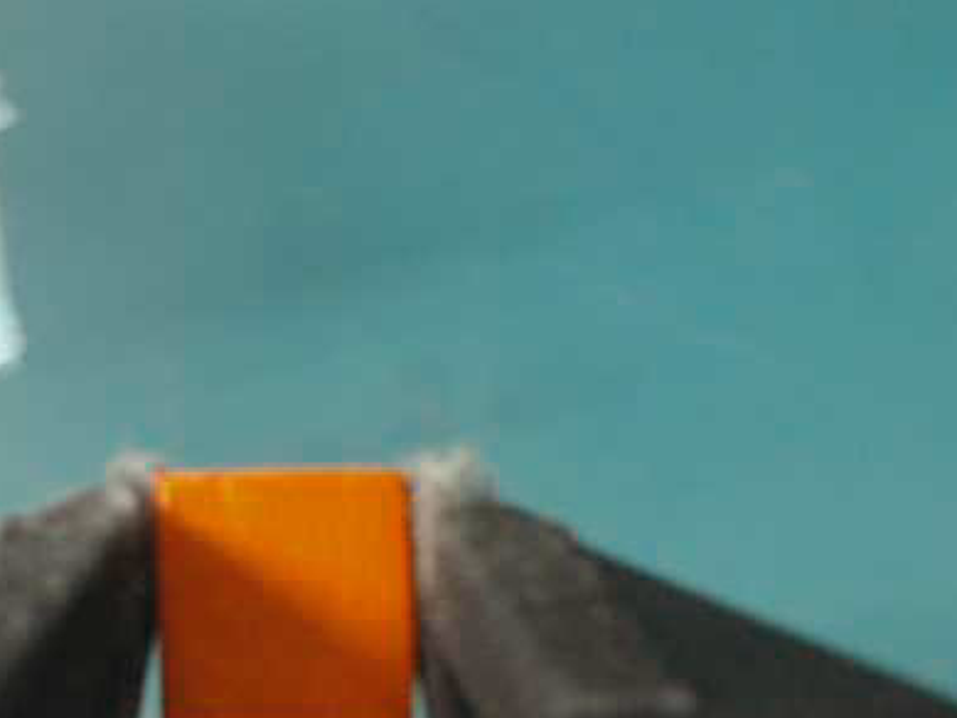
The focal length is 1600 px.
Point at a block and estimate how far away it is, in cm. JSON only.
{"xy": [284, 598], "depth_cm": 14.9}
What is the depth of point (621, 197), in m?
0.314
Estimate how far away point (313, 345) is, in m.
0.309
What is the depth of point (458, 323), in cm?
31.0
